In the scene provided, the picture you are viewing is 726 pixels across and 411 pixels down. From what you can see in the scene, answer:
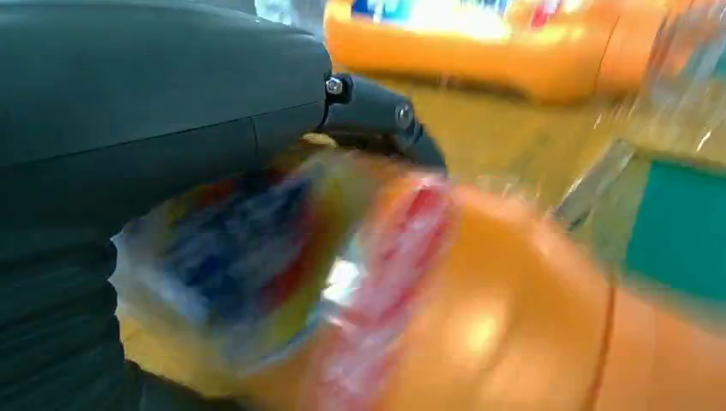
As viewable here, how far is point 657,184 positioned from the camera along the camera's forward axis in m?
0.21

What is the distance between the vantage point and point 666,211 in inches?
7.65

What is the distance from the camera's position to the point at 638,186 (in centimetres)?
21.1

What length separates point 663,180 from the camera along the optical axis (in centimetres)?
21.1

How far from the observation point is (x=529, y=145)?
0.25 m

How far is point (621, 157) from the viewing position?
230mm

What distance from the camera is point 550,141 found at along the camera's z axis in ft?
0.82

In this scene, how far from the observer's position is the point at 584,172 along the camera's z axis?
0.23m
